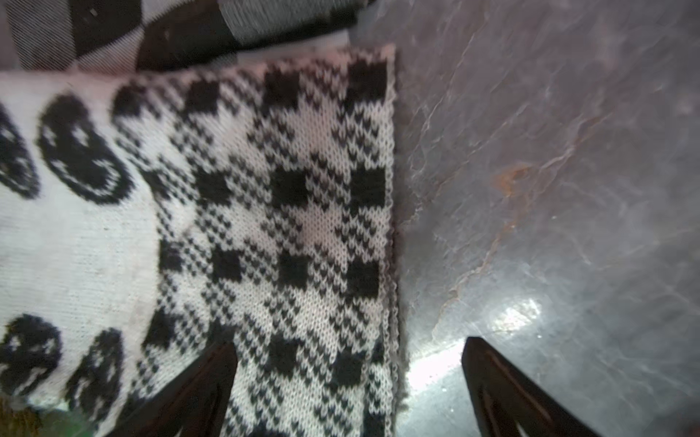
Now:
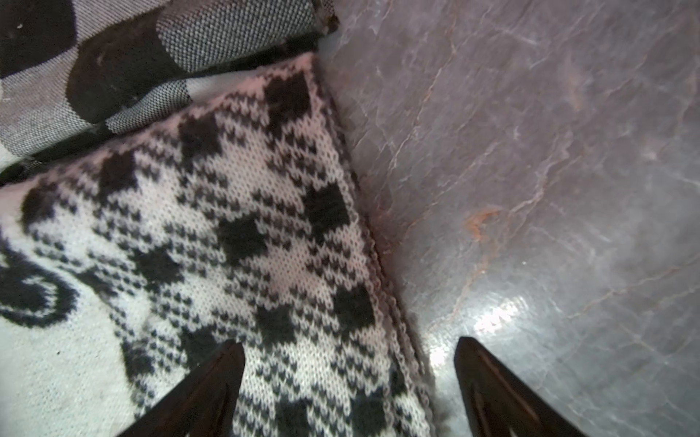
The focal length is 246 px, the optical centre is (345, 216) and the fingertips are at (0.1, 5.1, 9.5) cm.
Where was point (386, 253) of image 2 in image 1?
[418, 211]
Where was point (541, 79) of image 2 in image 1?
[573, 40]
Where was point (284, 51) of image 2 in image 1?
[328, 23]
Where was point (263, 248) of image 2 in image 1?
[304, 202]
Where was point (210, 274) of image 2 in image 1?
[253, 209]
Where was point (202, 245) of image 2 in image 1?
[255, 182]
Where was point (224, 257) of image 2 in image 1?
[270, 198]
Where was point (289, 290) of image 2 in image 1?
[314, 244]
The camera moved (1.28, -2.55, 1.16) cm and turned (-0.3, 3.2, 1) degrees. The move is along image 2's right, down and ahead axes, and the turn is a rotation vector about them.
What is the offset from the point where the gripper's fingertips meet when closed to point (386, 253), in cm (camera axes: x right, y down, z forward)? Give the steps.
Same point in image 1: (418, 211)
Lens distortion: small
Without the rotation = (418, 211) rotated by (0.3, -3.2, -1) degrees = (403, 209)
Shift in y = 209 - 253 = -44 px
Pixels from centre = 209 - 216 = -7 px
Depth = (focal length × move down - pixels from centre × move ahead) / shift = (246 × (-2.55) - (-7) × 1.16) / (-44) = (-627.3 - (-8.12)) / (-44) = -619.18 / (-44) = 14.1 cm
Right of the camera = (x - centre x) × depth / focal length = (386 - 345) × 14.1 / 246 = 2.4 cm
Down from the camera = (y - centre y) × depth / focal length = (253 - 216) × 14.1 / 246 = 2.1 cm
From the fingertips = (right, down, depth) - fingertips = (2.4, 2.1, 14.1) - (0.1, 5.1, 9.5) = (2.3, -3.0, 4.6) cm
Is that point where the fingertips would close? no
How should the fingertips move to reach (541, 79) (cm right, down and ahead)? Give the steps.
Same point in image 1: (573, 40)
Lens distortion: small, but non-square pixels can throw off triangulation
Estimated depth ≈ 12.5 cm
Right of the camera ≈ 10.0 cm
Down from the camera ≈ -6.6 cm
From the fingertips = (right, down, depth) - fingertips = (10.0, -6.6, 12.5) - (0.1, 5.1, 9.5) = (9.9, -11.7, 3.0) cm
Is that point where the fingertips would close? no
